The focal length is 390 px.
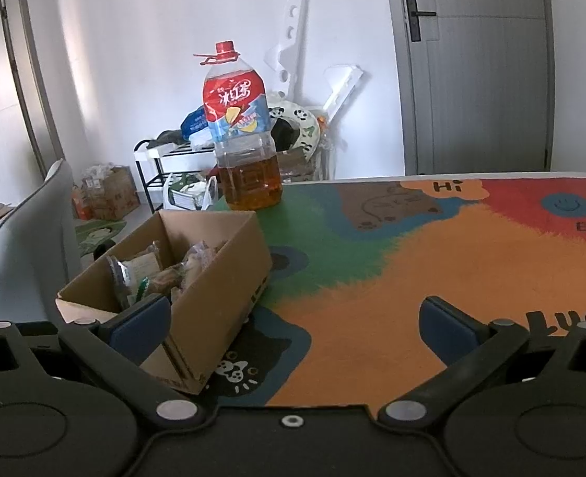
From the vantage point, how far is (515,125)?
1797 mm

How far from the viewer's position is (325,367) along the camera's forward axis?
0.364 m

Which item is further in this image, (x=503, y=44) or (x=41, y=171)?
(x=41, y=171)

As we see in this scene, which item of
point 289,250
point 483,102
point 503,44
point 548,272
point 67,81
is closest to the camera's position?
point 548,272

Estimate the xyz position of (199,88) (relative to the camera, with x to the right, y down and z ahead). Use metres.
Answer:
(-0.560, -0.887, 2.164)

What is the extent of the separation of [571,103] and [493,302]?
1668 millimetres

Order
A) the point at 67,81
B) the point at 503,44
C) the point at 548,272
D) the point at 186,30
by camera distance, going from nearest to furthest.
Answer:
1. the point at 548,272
2. the point at 503,44
3. the point at 186,30
4. the point at 67,81

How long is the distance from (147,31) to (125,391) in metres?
2.515

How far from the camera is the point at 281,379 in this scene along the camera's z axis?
361 mm

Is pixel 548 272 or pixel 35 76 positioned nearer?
pixel 548 272

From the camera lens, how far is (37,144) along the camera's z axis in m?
2.445

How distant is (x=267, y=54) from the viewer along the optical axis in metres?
1.927

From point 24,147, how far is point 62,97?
504 mm

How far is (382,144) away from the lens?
2070mm

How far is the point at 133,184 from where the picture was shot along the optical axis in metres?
2.658

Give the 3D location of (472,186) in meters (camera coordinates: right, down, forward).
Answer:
(0.319, -0.088, 0.638)

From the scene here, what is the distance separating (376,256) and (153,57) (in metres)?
2.196

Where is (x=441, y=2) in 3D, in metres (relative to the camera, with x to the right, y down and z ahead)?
(0.747, -1.157, 1.579)

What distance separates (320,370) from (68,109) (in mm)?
2895

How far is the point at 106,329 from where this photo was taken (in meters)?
0.096

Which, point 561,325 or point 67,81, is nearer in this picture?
point 561,325

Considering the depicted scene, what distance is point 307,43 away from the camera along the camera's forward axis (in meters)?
1.873

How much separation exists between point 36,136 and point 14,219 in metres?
2.584
